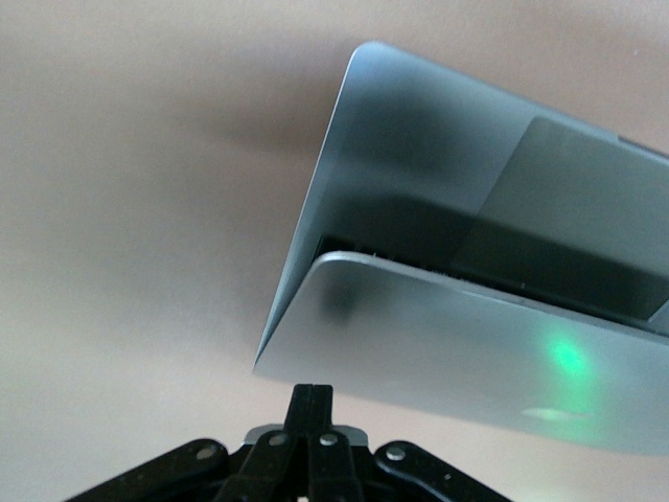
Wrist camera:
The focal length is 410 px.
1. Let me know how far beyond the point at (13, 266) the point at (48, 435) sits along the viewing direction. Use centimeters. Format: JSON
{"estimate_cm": 8.9}
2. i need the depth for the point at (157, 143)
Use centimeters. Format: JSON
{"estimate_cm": 19.0}
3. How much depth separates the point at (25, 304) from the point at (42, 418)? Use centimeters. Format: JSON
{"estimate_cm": 6.1}
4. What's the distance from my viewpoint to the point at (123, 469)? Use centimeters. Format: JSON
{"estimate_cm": 34.3}
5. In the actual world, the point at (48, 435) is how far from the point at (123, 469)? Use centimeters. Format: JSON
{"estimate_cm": 6.6}
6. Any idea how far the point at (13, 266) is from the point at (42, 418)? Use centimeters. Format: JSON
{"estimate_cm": 14.6}
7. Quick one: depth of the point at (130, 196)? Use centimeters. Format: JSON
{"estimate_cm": 20.5}
